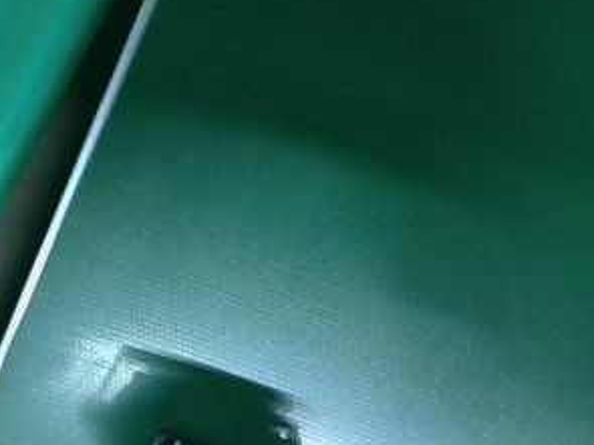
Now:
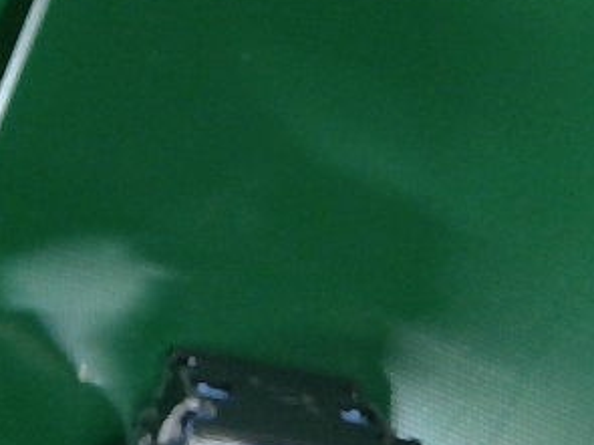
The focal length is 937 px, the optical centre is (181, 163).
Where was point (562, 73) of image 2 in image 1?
[577, 78]
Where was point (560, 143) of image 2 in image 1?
[575, 137]
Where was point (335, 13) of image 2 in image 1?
[385, 28]
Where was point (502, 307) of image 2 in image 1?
[526, 275]
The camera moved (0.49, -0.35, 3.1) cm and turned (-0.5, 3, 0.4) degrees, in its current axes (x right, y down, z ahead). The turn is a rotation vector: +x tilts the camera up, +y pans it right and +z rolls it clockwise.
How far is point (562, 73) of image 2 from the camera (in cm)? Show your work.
Match in image 1: (577, 78)
Lens distortion: small
With the camera's turn undone = (577, 78) rotated by (0.5, -3, -0.4) degrees = (520, 69)
Disparity in x = 520 - 562 = -42 px
Pixels from centre = 520 - 181 = 339 px
Depth = (focal length × move right - pixels from centre × move ahead) / disparity = (937 × 0.49 - 339 × 3.1) / (-42) = (459.13 - 1050.9) / (-42) = -591.77 / (-42) = 14.1 cm
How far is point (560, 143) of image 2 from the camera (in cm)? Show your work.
Match in image 1: (575, 137)
Lens distortion: small
With the camera's turn undone = (575, 137) rotated by (0.5, -3, -0.4) degrees = (518, 127)
Disparity in x = 518 - 560 = -42 px
Pixels from centre = 518 - 181 = 337 px
Depth = (focal length × move right - pixels from centre × move ahead) / disparity = (937 × 0.49 - 337 × 3.1) / (-42) = (459.13 - 1044.7) / (-42) = -585.57 / (-42) = 13.9 cm
